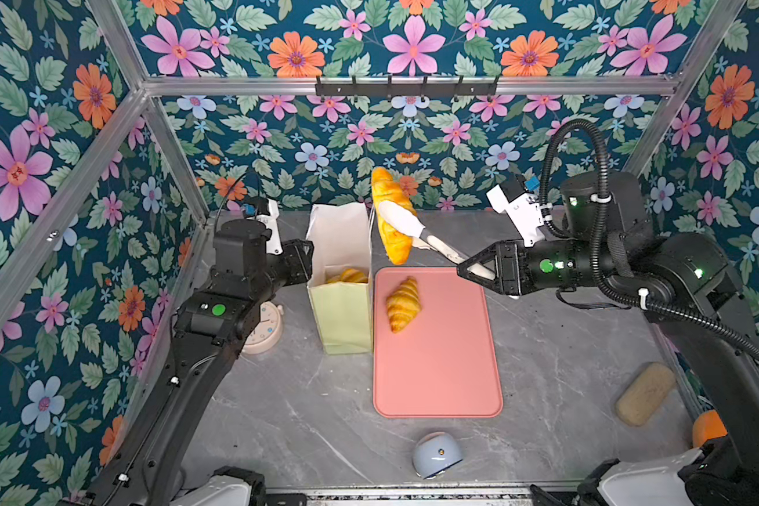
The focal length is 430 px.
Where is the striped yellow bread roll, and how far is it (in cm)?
(350, 275), 95.2 cm
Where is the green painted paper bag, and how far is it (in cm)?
(340, 282), 76.1 cm
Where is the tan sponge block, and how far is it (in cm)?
(637, 403), 85.6 cm
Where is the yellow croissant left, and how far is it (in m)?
(403, 302), 0.985 m
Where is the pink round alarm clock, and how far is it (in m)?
(264, 338), 0.951 m
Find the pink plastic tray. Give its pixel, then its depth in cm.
(434, 356), 96.6 cm
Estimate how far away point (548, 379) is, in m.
0.93
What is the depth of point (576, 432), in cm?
85.7
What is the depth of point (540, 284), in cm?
50.5
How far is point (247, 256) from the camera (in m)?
0.55
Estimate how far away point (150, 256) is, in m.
1.03
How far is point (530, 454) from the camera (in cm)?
83.0
